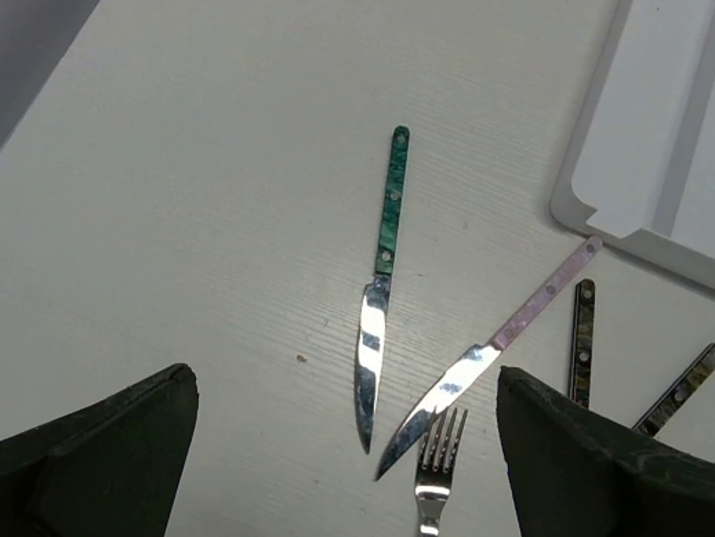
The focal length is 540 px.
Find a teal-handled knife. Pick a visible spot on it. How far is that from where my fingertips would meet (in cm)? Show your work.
Where the fingertips would meet: at (344, 378), depth: about 14.9 cm
Teal-handled knife: at (376, 298), depth: about 37.3 cm
Ahead = object depth - fingertip depth = 37.3 - 14.9 = 22.4 cm
Right of the fingertips: about 1.4 cm
Down from the fingertips: about -2.9 cm
Straight-line distance = sqrt(ahead^2 + right^2 + down^2) = sqrt(22.4^2 + 1.4^2 + (-2.9)^2) = 22.6 cm
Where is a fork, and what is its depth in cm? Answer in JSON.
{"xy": [436, 460], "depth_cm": 35.2}
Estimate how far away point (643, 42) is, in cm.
44.3
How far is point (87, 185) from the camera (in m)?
0.375
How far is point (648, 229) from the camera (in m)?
0.371
